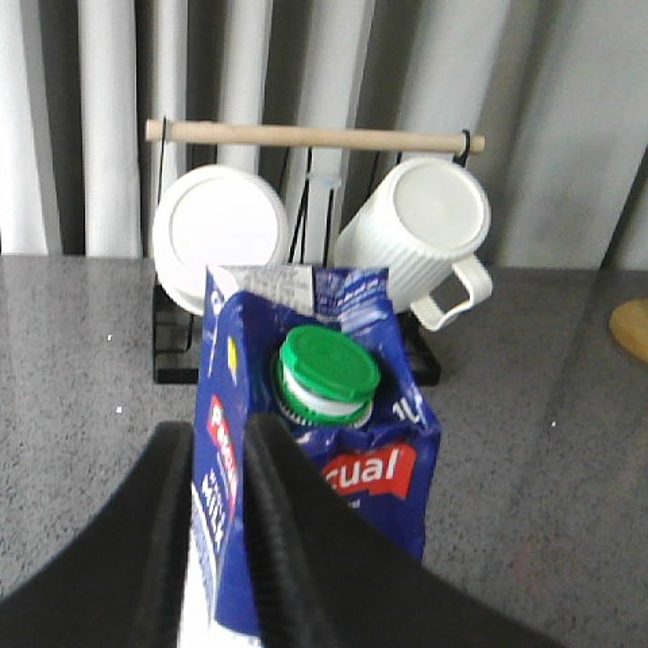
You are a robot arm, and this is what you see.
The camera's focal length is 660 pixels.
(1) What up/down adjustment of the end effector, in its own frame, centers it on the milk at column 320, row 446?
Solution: 33 mm down
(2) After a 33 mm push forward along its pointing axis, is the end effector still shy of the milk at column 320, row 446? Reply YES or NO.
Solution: YES
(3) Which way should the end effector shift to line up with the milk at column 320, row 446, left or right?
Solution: right
